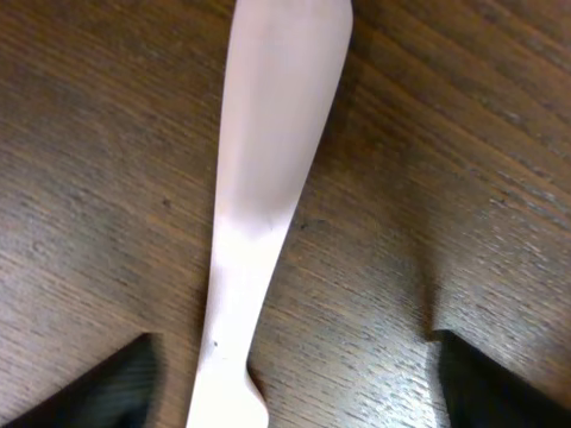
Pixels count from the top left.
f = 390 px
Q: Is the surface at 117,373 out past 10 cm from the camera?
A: No.
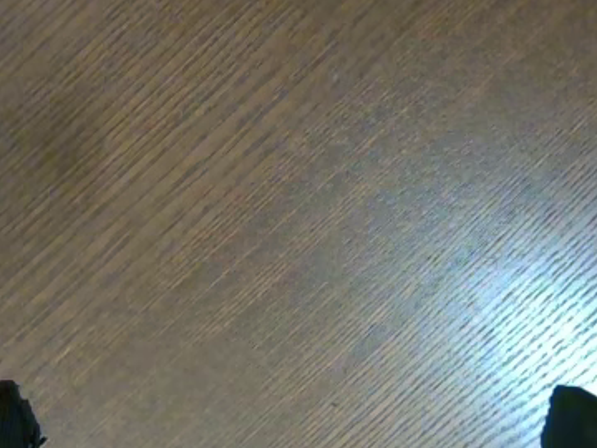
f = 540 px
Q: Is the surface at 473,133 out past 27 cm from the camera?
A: No.
